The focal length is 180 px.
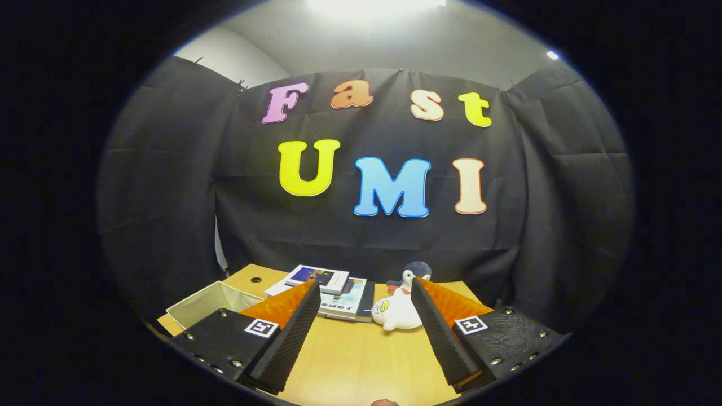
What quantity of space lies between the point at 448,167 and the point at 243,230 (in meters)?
1.17

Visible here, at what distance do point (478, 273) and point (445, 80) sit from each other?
126.8 centimetres

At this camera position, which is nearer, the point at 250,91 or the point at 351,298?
the point at 351,298

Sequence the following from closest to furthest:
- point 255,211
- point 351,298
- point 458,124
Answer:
point 351,298, point 458,124, point 255,211

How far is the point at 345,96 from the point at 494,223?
111.0 cm

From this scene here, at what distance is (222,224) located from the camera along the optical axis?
901 mm

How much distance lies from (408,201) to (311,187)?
474mm

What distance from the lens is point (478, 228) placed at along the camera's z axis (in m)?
0.82

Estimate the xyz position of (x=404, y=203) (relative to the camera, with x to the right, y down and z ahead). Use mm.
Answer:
(174, -34, 851)

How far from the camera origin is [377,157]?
0.84m

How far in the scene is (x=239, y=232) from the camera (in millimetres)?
900

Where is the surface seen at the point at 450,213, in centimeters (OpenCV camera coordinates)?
(40.2, 1.8, 82.8)

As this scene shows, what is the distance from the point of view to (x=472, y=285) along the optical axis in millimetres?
794

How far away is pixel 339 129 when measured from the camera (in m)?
0.84

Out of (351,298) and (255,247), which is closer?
(351,298)

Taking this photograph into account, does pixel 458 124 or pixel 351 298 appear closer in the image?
pixel 351 298

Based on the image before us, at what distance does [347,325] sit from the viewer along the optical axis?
49.2 cm

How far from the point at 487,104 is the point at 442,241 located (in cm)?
96.5

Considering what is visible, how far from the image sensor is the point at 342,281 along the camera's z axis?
0.65m

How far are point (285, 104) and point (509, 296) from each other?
171.9 cm

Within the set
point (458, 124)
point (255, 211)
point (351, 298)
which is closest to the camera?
point (351, 298)

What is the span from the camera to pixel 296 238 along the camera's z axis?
0.91 meters

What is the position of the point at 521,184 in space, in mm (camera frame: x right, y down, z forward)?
(849, -164, 743)
